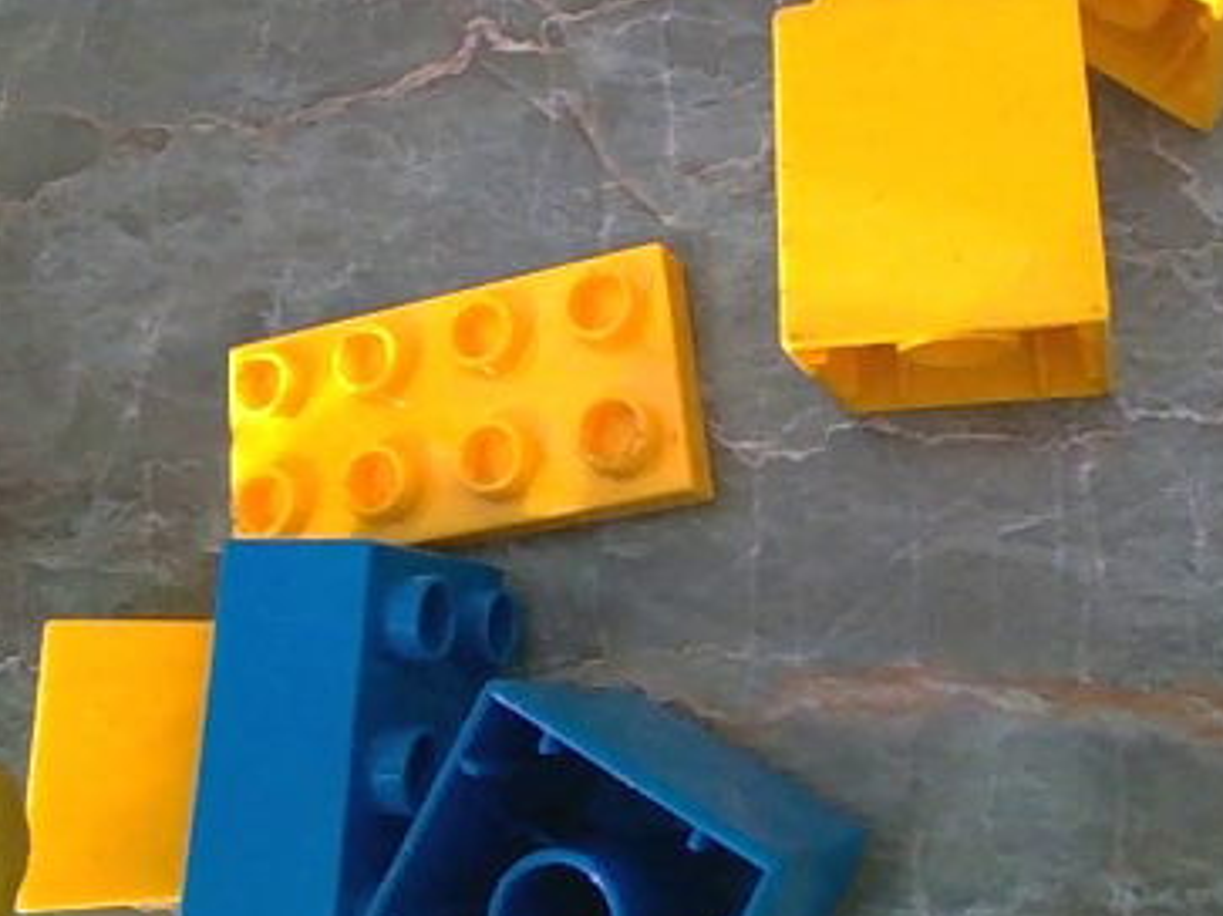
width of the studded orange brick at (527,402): 3.1 cm
